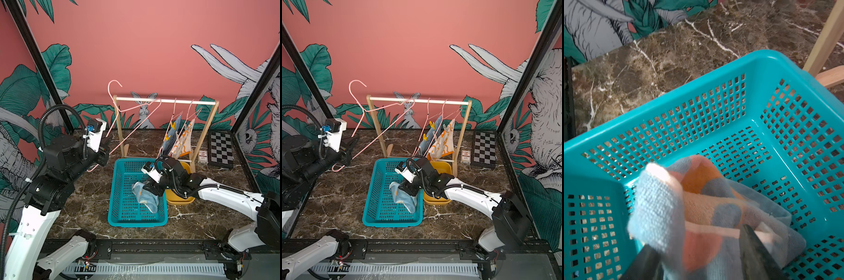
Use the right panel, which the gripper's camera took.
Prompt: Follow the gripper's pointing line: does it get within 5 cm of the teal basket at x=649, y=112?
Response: No.

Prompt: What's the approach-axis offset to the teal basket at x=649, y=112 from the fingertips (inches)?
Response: About 5.4 in, forward only.

